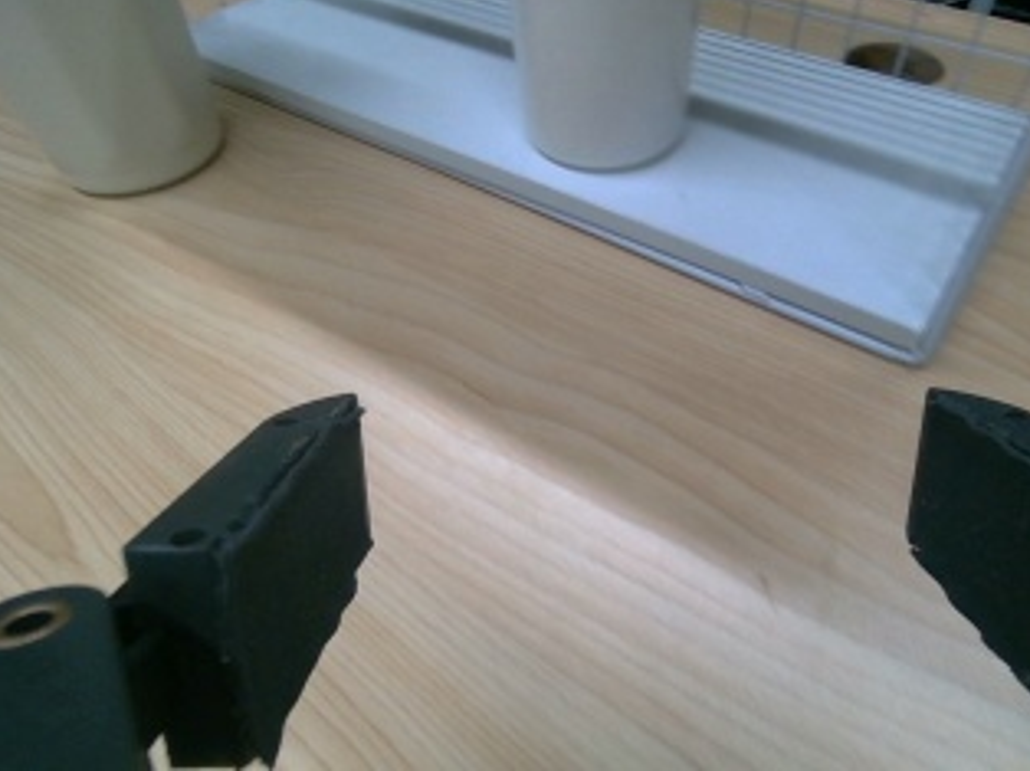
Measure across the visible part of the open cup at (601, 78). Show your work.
True size ≈ 6.1 cm
Opposite edges: (523, 78), (690, 78)
Size in the image = 690 − 523 = 167 px
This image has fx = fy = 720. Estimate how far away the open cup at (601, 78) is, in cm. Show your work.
Depth = focal length × true size ÷ size in the image = 720 × 6.1 ÷ 167 = 26.3 cm
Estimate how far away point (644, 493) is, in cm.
20.2
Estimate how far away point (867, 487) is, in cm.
20.1
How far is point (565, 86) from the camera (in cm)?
24.8
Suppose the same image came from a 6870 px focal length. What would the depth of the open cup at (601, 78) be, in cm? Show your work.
Depth = focal length × true size ÷ size in the image = 6870 × 6.1 ÷ 167 = 250.9 cm
